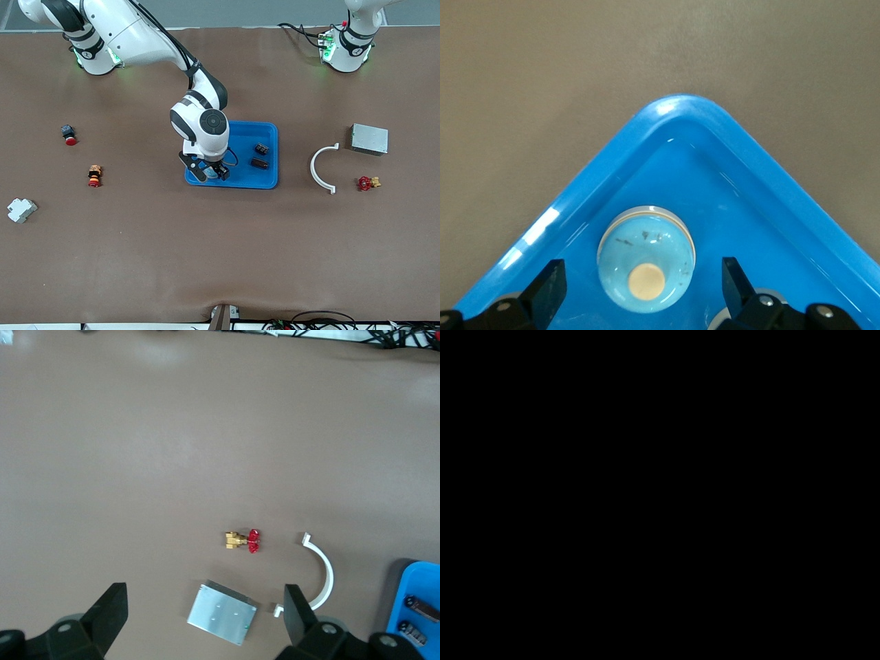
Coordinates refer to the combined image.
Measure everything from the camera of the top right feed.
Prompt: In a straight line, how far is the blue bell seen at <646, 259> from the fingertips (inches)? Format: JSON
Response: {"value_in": 0.7}

